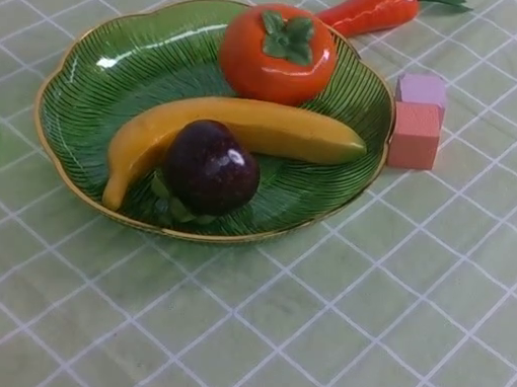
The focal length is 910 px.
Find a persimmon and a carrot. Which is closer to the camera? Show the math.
Persimmon: at (278, 56), depth ≈ 66.4 cm
Carrot: at (381, 8), depth ≈ 77.4 cm
Comparison: 66.4 < 77.4
Answer: persimmon
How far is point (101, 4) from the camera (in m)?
0.78
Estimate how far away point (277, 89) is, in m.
0.67
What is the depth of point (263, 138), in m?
0.66
